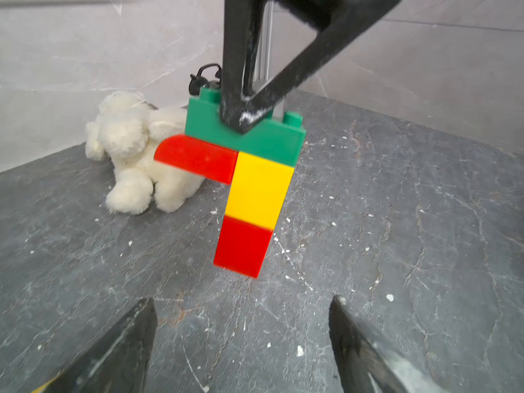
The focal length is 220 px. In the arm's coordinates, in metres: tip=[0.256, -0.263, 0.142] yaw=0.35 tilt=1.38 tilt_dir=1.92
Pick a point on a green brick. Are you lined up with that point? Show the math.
Green brick: pixel (273, 141)
Spot straight below the gripper: (244, 392)
Gap right in the image ≈ 0.018 m
Gap up in the image ≈ 0.063 m
Image right, in the arm's axes = (cos(yaw), sin(yaw)) = (cos(0.35), sin(0.35)) = (0.939, 0.343)
Image up, in the arm's axes = (-sin(yaw), cos(yaw)) = (-0.343, 0.939)
Move = gap right × image right + gap up × image up = 0.018 × (0.939, 0.343) + 0.063 × (-0.343, 0.939) = (-0.005, 0.065) m
New position = tip + move = (0.256, -0.263) + (-0.005, 0.065) = (0.251, -0.198) m
Distance to move = √((-0.005)² + 0.065²) = 0.065 m
Lined up (within 0.02 m)? 0.065 ≥ 0.02, so no
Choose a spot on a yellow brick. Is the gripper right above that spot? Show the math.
Yellow brick: pixel (262, 177)
Spot straight below the gripper: (244, 392)
Gap right in the image ≈ 0.013 m
Gap up in the image ≈ 0.058 m
Image right, in the arm's axes = (cos(yaw), sin(yaw)) = (cos(0.35), sin(0.35)) = (0.939, 0.343)
Image up, in the arm's axes = (-sin(yaw), cos(yaw)) = (-0.343, 0.939)
Move = gap right × image right + gap up × image up = 0.013 × (0.939, 0.343) + 0.058 × (-0.343, 0.939) = (-0.008, 0.059) m
New position = tip + move = (0.256, -0.263) + (-0.008, 0.059) = (0.248, -0.204) m
Distance to move = √((-0.008)² + 0.059²) = 0.060 m
Lined up (within 0.02 m)? 0.060 ≥ 0.02, so no
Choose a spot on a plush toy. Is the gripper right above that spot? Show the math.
Plush toy: pixel (129, 128)
Spot straight below the gripper: (244, 392)
Gap right in the image ≈ -0.125 m
Gap up in the image ≈ 0.188 m
Image right, in the arm's axes = (cos(yaw), sin(yaw)) = (cos(0.35), sin(0.35)) = (0.939, 0.343)
Image up, in the arm's axes = (-sin(yaw), cos(yaw)) = (-0.343, 0.939)
Move = gap right × image right + gap up × image up = -0.125 × (0.939, 0.343) + 0.188 × (-0.343, 0.939) = (-0.182, 0.134) m
New position = tip + move = (0.256, -0.263) + (-0.182, 0.134) = (0.074, -0.129) m
Distance to move = √((-0.182)² + 0.134²) = 0.226 m
Lined up (within 0.02 m)? 0.226 ≥ 0.02, so no
